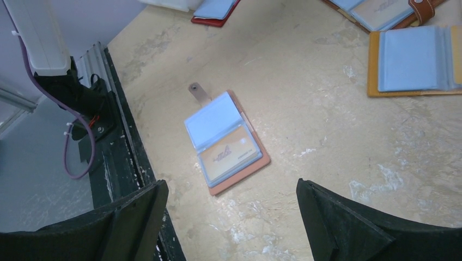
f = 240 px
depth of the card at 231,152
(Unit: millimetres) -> Approximately 366 millimetres
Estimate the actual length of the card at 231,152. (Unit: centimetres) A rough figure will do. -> Approximately 9 centimetres
